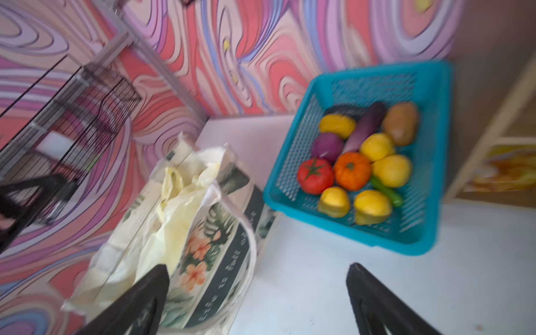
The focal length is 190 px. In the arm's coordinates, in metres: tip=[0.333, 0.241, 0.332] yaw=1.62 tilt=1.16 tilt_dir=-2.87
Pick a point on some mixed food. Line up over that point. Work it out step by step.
Mixed food: pixel (354, 156)
Where the gripper would land: (339, 302)
Gap right in the picture ≈ 0.095 m
Gap up in the picture ≈ 0.231 m
Picture right, in the arm's axes = (cos(yaw), sin(yaw)) = (cos(1.62), sin(1.62)) = (-0.049, 0.999)
Picture up, in the arm's axes = (-sin(yaw), cos(yaw)) = (-0.999, -0.049)
Move = gap right * picture right + gap up * picture up = 0.095 * (-0.049, 0.999) + 0.231 * (-0.999, -0.049) = (-0.235, 0.084) m
Target = tip + move = (0.333, 0.241) + (-0.235, 0.084) = (0.098, 0.325) m
Distance to move = sqrt((-0.235)^2 + 0.084^2) = 0.250 m
Lined up already (within 0.02 m)? 0.250 >= 0.02, so no
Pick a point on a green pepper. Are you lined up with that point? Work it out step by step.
Green pepper: pixel (395, 198)
Where the gripper would land: (339, 302)
Gap right in the picture ≈ 0.136 m
Gap up in the picture ≈ 0.143 m
Picture right, in the arm's axes = (cos(yaw), sin(yaw)) = (cos(1.62), sin(1.62)) = (-0.049, 0.999)
Picture up, in the arm's axes = (-sin(yaw), cos(yaw)) = (-0.999, -0.049)
Move = gap right * picture right + gap up * picture up = 0.136 * (-0.049, 0.999) + 0.143 * (-0.999, -0.049) = (-0.150, 0.129) m
Target = tip + move = (0.333, 0.241) + (-0.150, 0.129) = (0.183, 0.370) m
Distance to move = sqrt((-0.150)^2 + 0.129^2) = 0.198 m
Lined up (within 0.02 m)? 0.198 >= 0.02, so no
